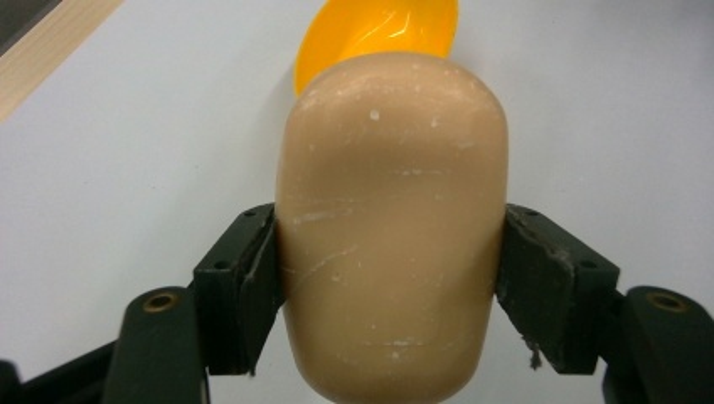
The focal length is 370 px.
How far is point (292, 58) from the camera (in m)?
0.269
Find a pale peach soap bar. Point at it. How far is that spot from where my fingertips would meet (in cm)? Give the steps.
Where the fingertips would meet: at (390, 223), depth ~ 11.2 cm
Pale peach soap bar: at (389, 197), depth ~ 7.7 cm
Forward = object depth - fingertip depth = 7.7 - 11.2 = -3.5 cm
Right of the fingertips ~ -0.3 cm
Down from the fingertips ~ -0.7 cm
Straight-line distance = sqrt(forward**2 + right**2 + down**2) = sqrt((-3.5)**2 + (-0.3)**2 + (-0.7)**2) = 3.6 cm
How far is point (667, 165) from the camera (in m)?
0.210
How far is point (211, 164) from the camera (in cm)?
23.5
